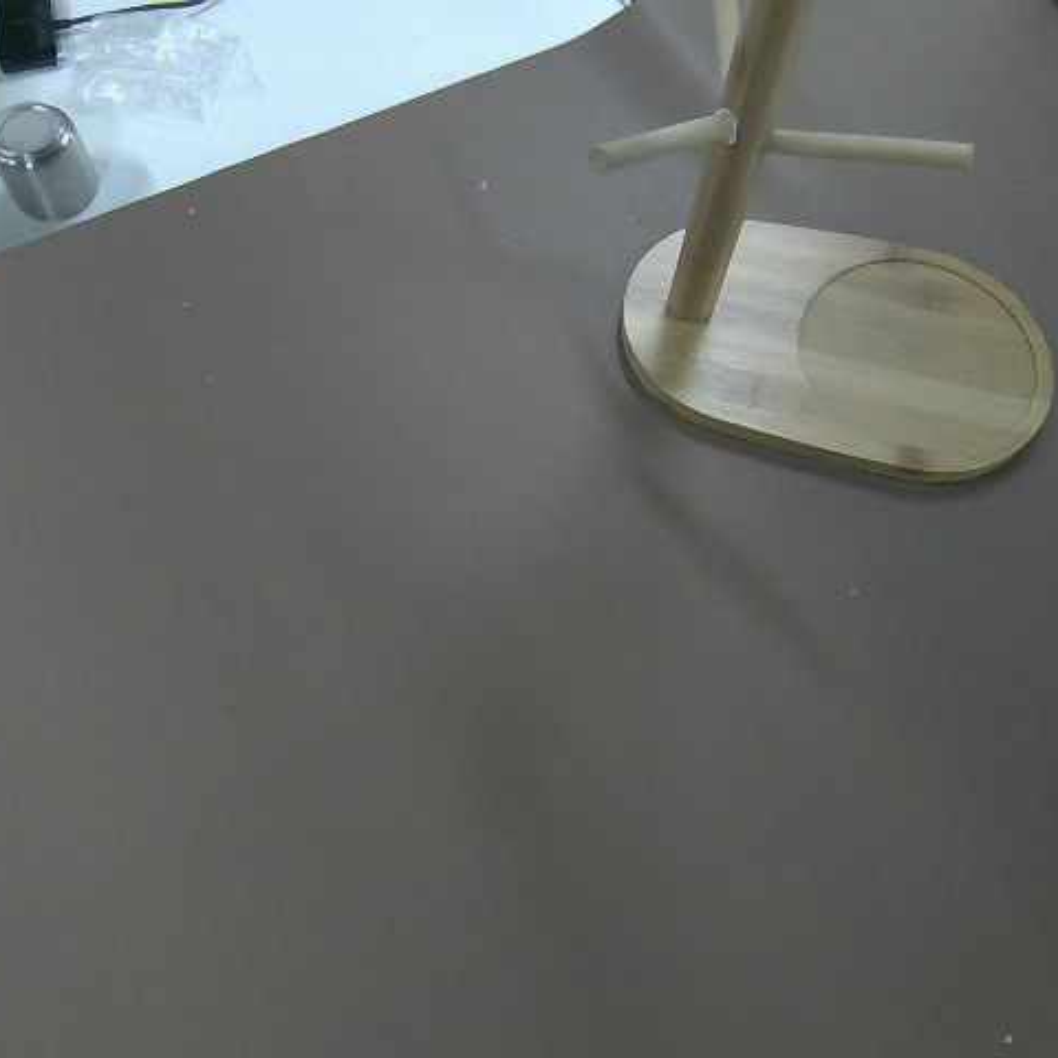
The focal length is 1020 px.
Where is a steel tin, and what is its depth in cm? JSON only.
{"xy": [38, 159], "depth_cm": 64.6}
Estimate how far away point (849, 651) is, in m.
0.46
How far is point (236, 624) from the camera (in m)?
0.46
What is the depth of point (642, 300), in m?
0.53
